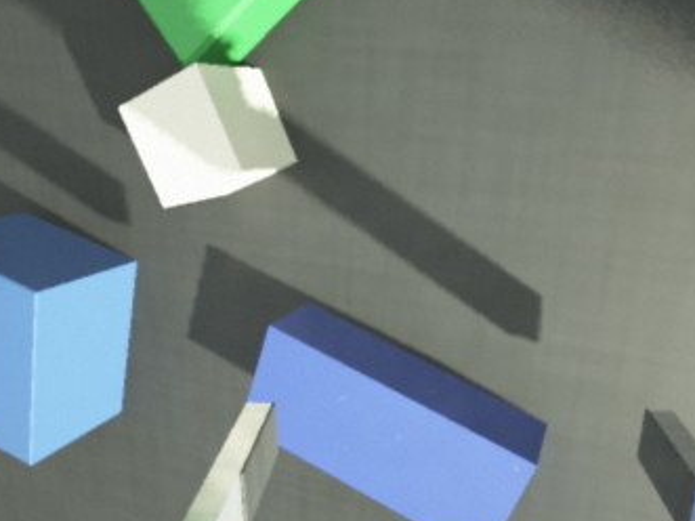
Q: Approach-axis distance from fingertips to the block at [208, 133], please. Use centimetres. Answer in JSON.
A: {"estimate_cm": 3.2}
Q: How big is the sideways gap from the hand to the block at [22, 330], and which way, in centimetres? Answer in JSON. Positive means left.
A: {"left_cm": 11.6}
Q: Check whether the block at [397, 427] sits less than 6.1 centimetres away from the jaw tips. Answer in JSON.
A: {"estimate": true}
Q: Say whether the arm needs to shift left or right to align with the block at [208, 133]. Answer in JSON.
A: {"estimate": "left"}
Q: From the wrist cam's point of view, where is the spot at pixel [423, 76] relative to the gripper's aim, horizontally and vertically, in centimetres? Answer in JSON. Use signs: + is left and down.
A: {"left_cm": 0.8, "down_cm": -7.1}
